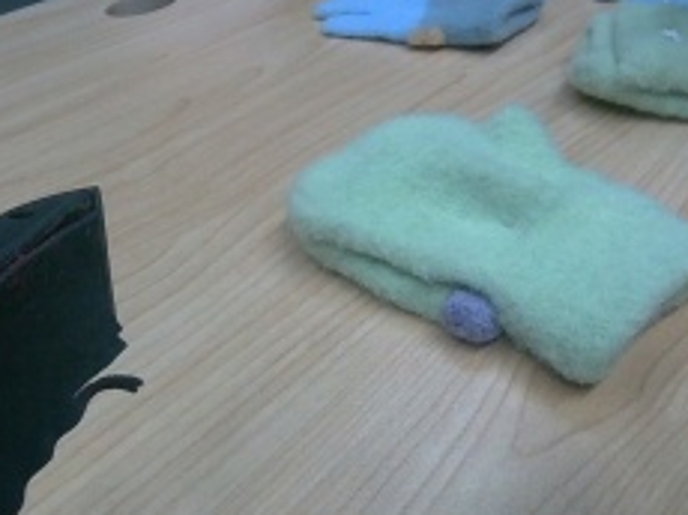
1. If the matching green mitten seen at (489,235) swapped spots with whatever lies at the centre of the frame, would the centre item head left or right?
right
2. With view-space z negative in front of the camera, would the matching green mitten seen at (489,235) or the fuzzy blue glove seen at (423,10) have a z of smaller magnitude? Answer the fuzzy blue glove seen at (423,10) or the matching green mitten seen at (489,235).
the matching green mitten
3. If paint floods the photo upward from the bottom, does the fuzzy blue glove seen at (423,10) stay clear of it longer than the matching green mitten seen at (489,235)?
yes
